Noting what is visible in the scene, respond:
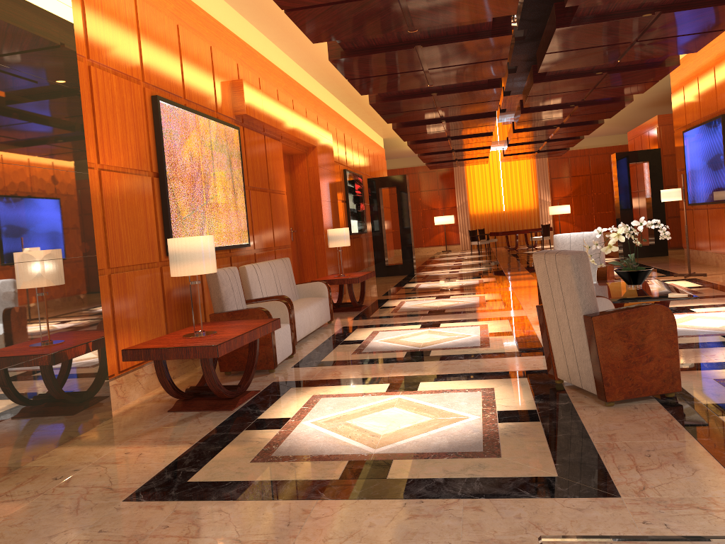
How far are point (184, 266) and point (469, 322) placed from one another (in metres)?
4.00

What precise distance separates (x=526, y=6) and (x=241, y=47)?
4.06 metres

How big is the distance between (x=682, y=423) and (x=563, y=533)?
1.47 m

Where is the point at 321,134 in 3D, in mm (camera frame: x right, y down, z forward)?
(-740, -2047, 11403)

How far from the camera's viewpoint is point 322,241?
11.0 m

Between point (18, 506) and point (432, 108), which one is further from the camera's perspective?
point (432, 108)

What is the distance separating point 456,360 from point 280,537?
320cm

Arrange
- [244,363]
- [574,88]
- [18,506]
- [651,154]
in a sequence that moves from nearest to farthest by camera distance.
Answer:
[18,506]
[244,363]
[574,88]
[651,154]

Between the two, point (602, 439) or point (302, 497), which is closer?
point (302, 497)

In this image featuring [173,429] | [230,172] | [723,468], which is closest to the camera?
[723,468]

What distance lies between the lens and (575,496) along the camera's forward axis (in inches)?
105

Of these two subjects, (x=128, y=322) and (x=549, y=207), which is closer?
(x=128, y=322)

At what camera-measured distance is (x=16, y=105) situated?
153 inches

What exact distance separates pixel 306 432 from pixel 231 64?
5.25 m

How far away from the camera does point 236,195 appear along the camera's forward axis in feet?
24.0

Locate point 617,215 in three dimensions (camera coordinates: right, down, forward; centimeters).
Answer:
(609, -74, 1496)

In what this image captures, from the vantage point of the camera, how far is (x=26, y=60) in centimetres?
400

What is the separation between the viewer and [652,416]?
360 cm

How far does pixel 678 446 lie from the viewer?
10.2ft

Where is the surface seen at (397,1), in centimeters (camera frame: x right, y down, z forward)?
(32, -226, 578)

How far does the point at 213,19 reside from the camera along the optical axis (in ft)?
23.9

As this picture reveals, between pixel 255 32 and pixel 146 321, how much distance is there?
5076 millimetres

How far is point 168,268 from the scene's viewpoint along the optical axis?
5.72 meters
